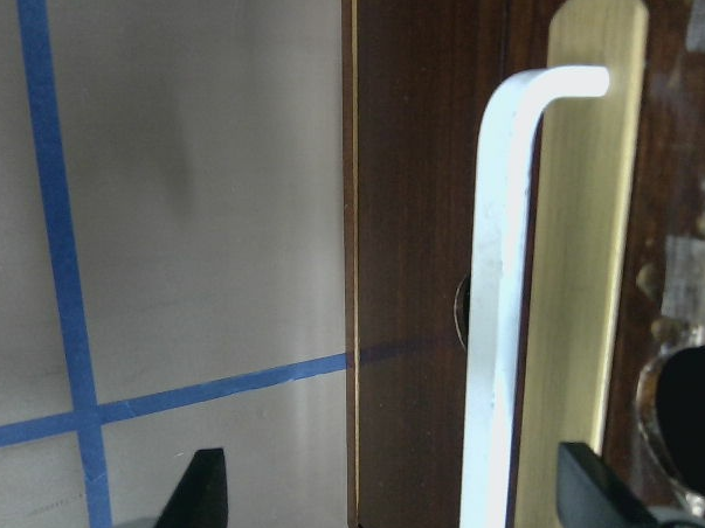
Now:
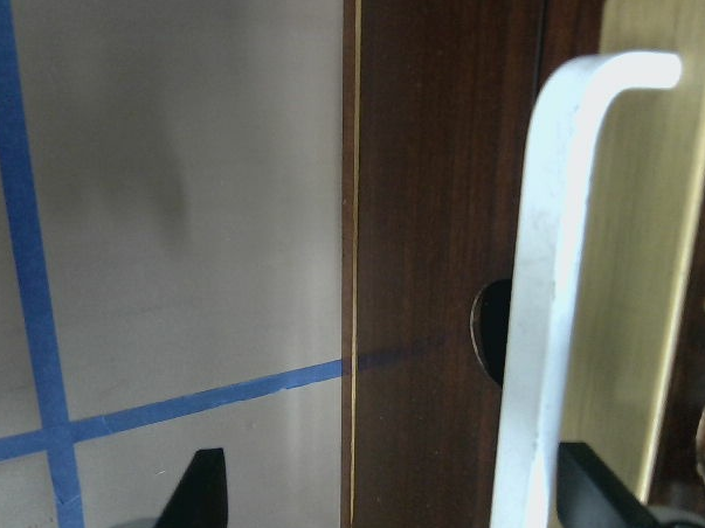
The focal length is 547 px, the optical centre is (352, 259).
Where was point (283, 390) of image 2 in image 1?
[291, 381]
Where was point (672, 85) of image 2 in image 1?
[602, 94]
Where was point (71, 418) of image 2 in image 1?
[99, 402]
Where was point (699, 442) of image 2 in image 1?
[639, 403]
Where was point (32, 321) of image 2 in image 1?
[65, 313]
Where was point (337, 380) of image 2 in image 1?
[342, 372]
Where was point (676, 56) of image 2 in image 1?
[604, 69]
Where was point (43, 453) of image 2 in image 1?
[74, 433]
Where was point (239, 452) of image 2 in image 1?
[251, 438]
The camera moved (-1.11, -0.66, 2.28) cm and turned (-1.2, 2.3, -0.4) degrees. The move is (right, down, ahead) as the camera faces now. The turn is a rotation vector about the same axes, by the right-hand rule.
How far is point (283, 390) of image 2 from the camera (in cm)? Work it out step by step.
Same point in image 1: (291, 381)
Lens distortion: small
With the camera's turn undone = (291, 381) rotated by (1.2, -2.3, 0.4) degrees = (268, 369)
Shift in y = 369 - 390 = -21 px
Pixels from centre = 369 - 259 = 110 px
Depth = (focal length · move down - pixels from centre · move ahead) / shift = (547 · (-0.66) - 110 · 2.28) / (-21) = (-361.02 - 250.8) / (-21) = -611.82 / (-21) = 29.1 cm
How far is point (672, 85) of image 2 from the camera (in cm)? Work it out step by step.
Same point in image 1: (602, 94)
Lens distortion: small
With the camera's turn undone = (602, 94) rotated by (1.2, -2.3, 0.4) degrees = (579, 86)
Shift in x = 579 - 672 = -93 px
Pixels from centre = 579 - 352 = 227 px
Depth = (focal length · move right - pixels from centre · move ahead) / shift = (547 · (-1.11) - 227 · 2.28) / (-93) = (-607.17 - 517.56) / (-93) = -1124.73 / (-93) = 12.1 cm
